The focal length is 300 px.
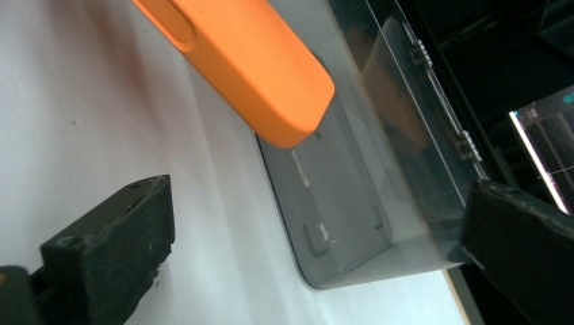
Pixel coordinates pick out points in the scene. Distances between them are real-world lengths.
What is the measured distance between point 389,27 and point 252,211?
264mm

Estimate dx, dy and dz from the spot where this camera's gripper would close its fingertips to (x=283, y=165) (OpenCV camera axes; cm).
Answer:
(-1.1, -0.4, 7.6)

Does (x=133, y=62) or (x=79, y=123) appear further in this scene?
(x=133, y=62)

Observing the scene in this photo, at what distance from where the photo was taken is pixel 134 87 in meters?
0.144

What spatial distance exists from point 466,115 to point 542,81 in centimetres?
62.6

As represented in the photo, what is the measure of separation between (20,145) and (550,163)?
1723 millimetres

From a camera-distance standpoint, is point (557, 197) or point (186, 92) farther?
point (557, 197)

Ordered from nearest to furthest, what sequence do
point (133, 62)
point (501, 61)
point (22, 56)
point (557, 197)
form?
point (22, 56) < point (133, 62) < point (557, 197) < point (501, 61)

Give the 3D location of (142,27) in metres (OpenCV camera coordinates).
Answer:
(-0.080, -0.075, 0.163)

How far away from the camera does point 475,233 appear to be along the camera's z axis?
0.272 feet

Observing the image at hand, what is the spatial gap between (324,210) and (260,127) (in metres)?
0.094

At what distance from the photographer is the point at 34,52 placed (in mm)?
116

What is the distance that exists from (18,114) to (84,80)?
0.030m

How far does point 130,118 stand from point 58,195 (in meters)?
0.046

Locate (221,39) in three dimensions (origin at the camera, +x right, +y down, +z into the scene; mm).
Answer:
(-18, -34, 82)

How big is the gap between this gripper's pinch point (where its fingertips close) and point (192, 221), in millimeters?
62

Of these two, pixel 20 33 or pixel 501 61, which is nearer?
pixel 20 33

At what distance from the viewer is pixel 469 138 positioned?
0.267 m

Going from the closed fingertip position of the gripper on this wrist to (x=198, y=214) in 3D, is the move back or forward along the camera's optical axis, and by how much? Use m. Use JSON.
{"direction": "forward", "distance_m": 0.029}

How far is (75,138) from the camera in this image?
11.4 centimetres

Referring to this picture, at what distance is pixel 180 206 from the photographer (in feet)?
0.447

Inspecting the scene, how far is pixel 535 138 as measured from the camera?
1.302 m

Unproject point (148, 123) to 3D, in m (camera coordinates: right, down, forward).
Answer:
(-0.067, -0.019, 0.141)

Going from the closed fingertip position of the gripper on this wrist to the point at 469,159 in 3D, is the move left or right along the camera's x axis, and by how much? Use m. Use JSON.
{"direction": "right", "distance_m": 0.157}

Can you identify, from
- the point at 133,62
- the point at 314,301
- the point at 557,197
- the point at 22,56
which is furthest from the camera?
the point at 557,197

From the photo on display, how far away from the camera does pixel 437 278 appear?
1.133 feet

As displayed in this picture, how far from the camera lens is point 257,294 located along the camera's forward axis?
14.8cm
